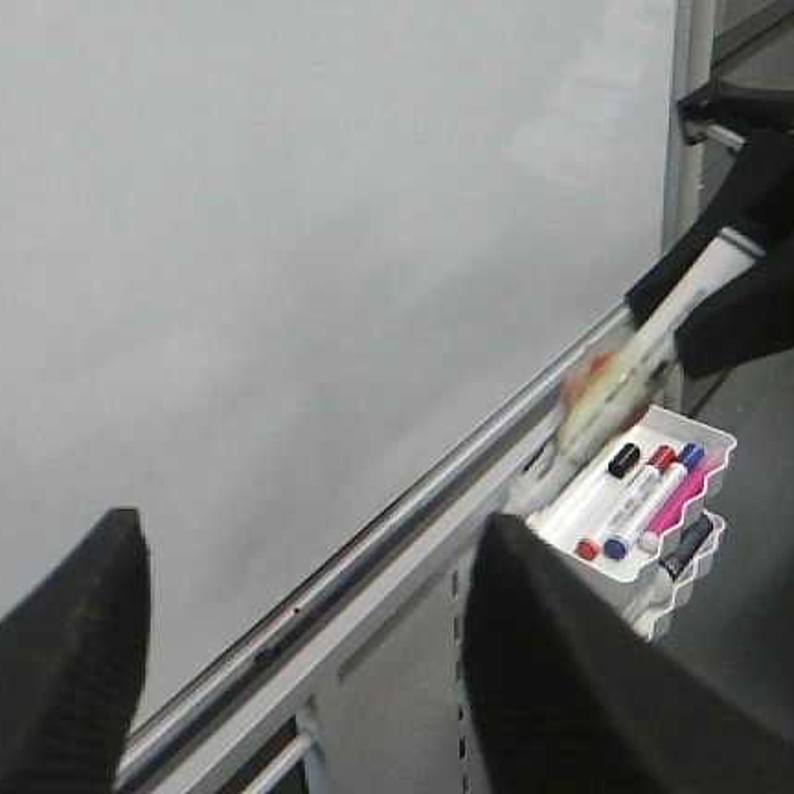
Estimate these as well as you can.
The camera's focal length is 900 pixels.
[request] how far is the board @ <181, 190> away from the gripper tips
a. 0.382 m
b. 0.237 m
[reply] b. 0.237 m
